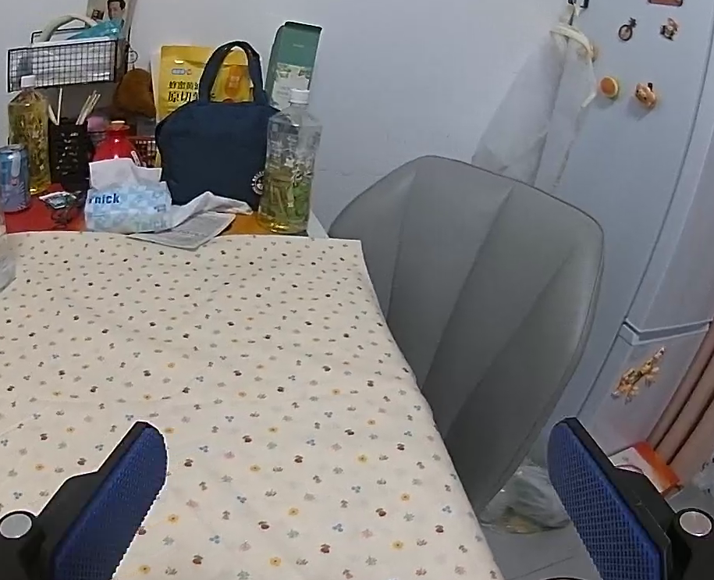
nearer item, pixel (392, 129) vs pixel (282, 432): pixel (282, 432)
farther object (pixel (150, 203) | pixel (292, 479)): pixel (150, 203)
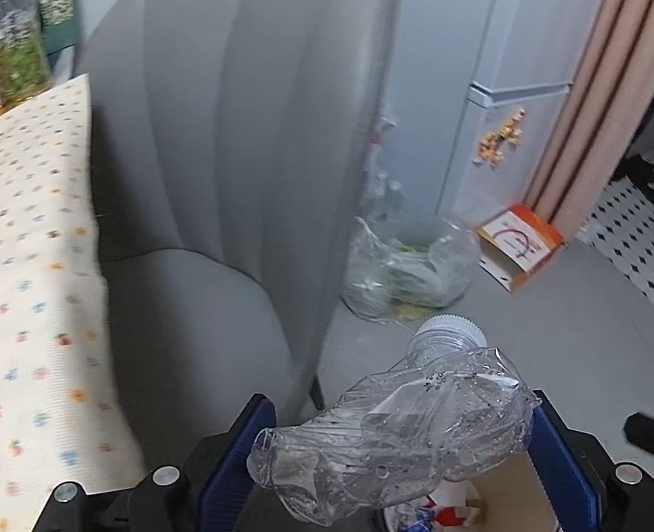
nearer item, pixel (540, 152) vs pixel (549, 95): pixel (549, 95)
farther object (pixel (514, 121) | pixel (179, 331)): pixel (514, 121)
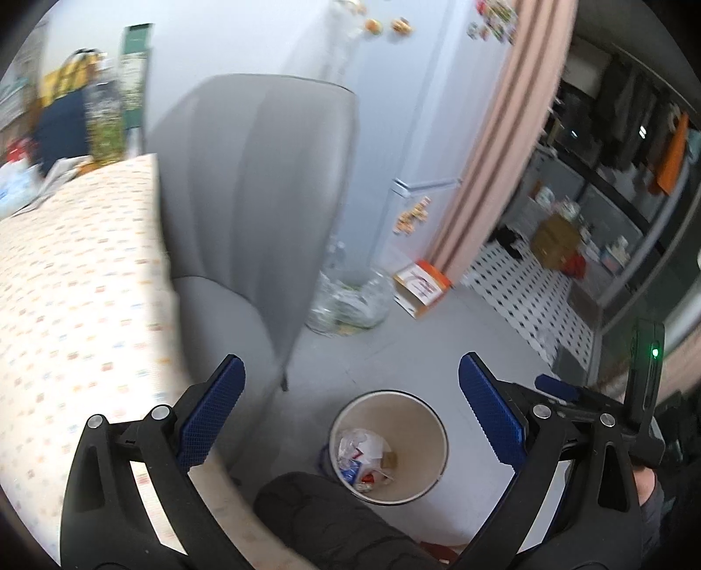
nearer item, pixel (440, 369) vs pixel (442, 308): pixel (440, 369)
farther object (pixel (442, 154) | pixel (452, 290)): pixel (452, 290)
